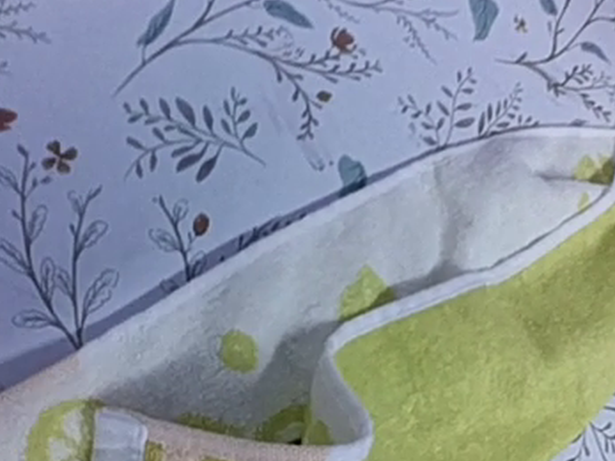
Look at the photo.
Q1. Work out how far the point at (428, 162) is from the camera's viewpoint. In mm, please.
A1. 253 millimeters.

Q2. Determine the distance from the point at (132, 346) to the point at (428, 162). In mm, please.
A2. 142 millimeters.

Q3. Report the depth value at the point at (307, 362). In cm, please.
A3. 21.4 centimeters.

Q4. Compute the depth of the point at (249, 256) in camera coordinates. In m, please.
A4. 0.210 meters.

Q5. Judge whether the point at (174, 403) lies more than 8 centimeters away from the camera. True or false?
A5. True.

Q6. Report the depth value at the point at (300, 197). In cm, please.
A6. 23.0 centimeters.

